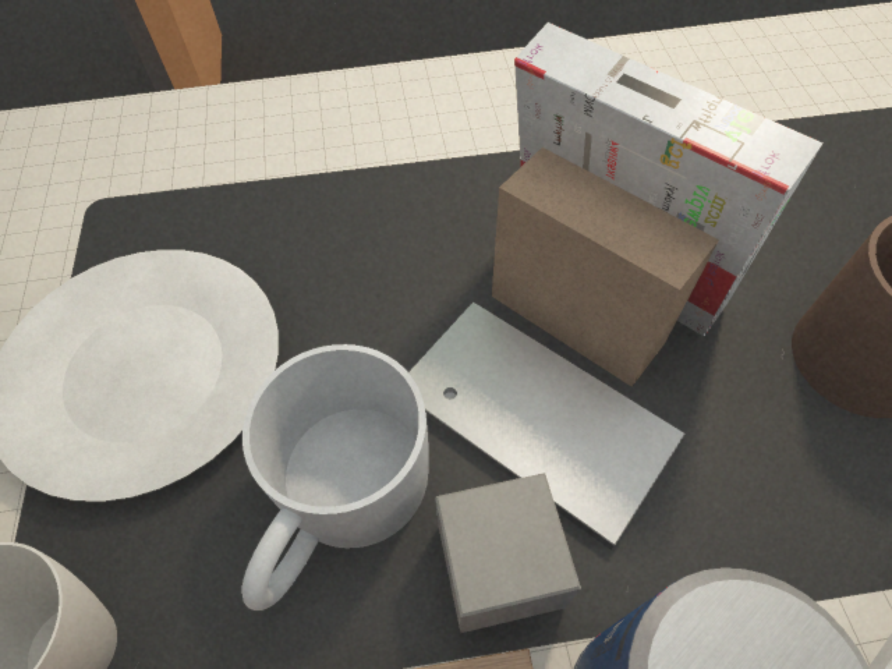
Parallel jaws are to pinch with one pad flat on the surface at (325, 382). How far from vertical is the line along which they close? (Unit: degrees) 89 deg
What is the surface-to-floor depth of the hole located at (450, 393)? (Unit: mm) 6 mm
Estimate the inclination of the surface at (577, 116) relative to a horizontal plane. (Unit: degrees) 79 deg
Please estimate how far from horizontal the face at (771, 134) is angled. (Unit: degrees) 11 deg
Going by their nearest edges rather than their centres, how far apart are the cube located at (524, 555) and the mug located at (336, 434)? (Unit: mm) 12 mm
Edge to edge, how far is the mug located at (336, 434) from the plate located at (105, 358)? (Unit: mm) 20 mm
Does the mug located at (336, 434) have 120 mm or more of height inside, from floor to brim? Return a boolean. False
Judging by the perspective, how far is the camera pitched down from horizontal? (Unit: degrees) 58 deg
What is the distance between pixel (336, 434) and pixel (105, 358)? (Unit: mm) 143 mm
